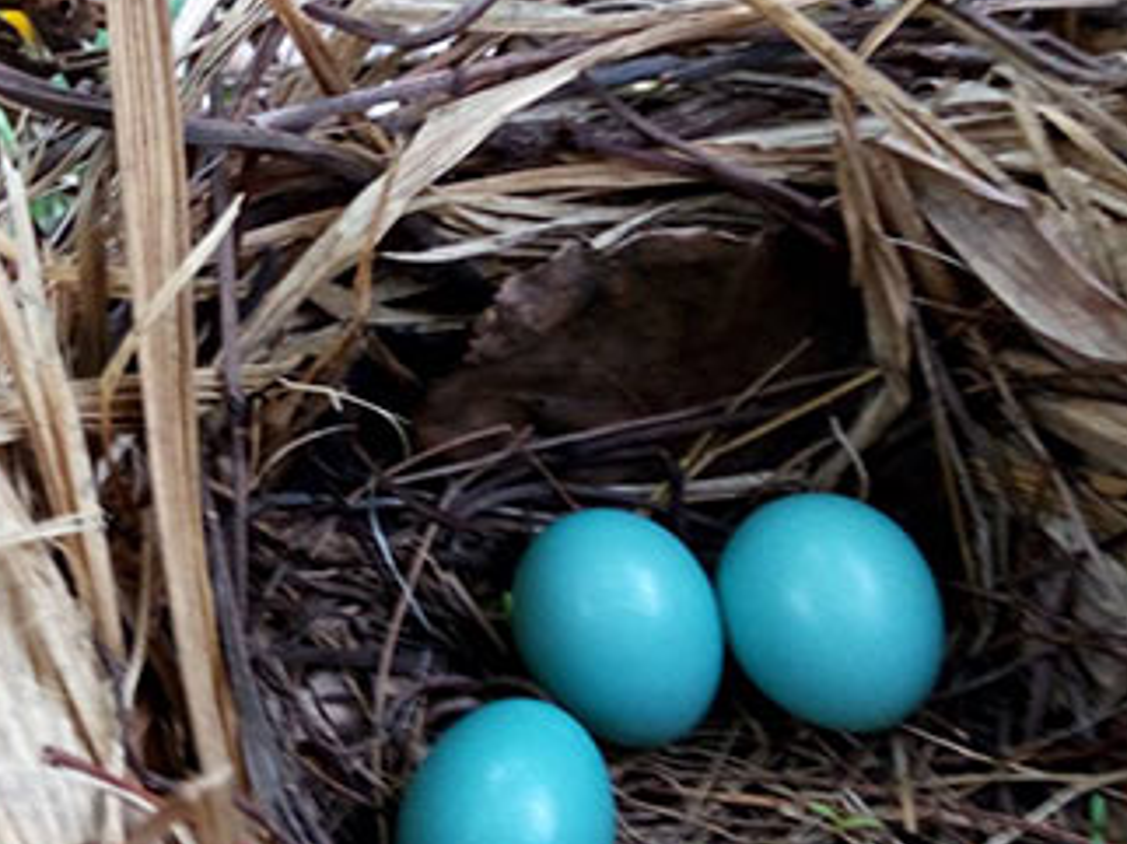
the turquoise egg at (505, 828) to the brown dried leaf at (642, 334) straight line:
57 mm.
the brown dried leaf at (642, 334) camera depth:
268 mm.
